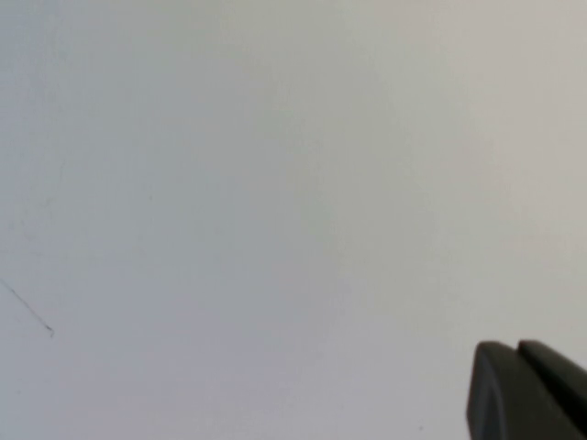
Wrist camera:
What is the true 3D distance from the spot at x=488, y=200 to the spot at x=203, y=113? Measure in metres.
about 0.196 metres
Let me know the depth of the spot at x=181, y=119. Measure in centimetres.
about 36.6 centimetres
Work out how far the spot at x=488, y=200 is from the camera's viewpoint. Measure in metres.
about 0.369 metres
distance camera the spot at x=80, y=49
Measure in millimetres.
about 363 millimetres
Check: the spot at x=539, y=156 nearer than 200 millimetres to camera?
no
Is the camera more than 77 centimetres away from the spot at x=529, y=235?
no
